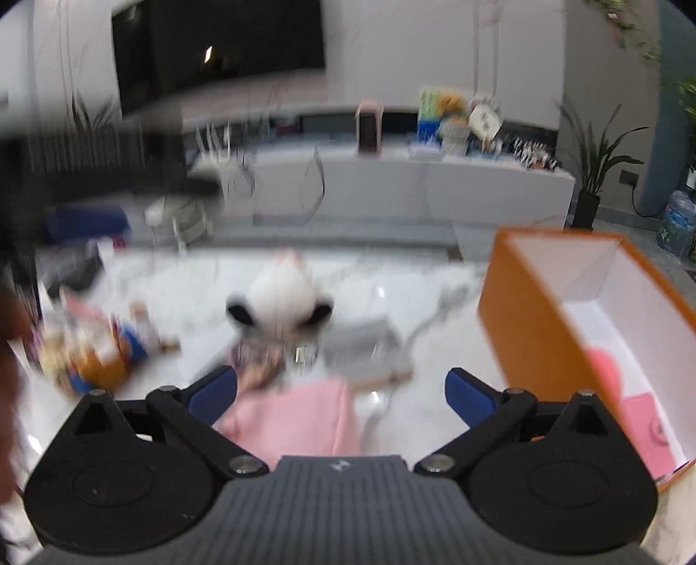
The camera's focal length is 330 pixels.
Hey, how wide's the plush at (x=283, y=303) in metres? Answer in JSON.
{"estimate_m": 0.081}
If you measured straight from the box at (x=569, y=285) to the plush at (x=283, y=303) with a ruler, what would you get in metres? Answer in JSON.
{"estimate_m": 0.363}
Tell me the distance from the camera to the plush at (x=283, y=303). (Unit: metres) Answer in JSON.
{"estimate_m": 0.332}
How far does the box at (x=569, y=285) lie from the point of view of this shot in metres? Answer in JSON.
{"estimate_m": 0.358}
